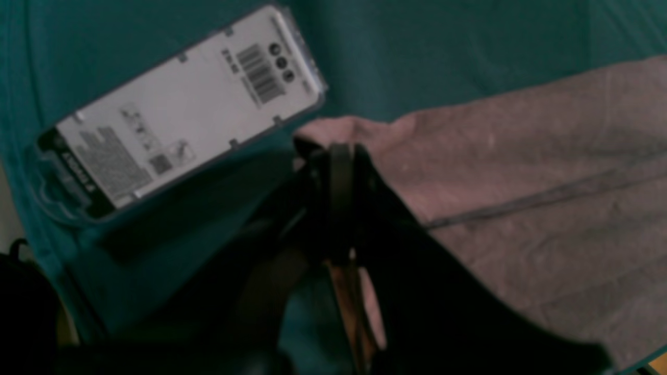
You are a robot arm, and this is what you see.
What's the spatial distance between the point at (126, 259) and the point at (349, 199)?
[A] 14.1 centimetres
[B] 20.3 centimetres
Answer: A
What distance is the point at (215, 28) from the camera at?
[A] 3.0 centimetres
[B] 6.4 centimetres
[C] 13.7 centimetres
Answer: C
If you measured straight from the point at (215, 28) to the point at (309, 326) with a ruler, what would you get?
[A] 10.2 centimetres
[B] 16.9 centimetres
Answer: B
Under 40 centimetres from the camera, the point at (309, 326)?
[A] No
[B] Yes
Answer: B
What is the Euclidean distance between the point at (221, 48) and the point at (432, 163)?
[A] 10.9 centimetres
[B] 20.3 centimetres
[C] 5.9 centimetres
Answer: A
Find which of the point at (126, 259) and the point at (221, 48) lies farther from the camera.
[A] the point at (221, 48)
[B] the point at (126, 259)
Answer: B
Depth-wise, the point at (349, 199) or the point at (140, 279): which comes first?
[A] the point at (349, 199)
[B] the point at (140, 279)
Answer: A
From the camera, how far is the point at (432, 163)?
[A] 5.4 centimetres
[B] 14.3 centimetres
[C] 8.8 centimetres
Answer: B
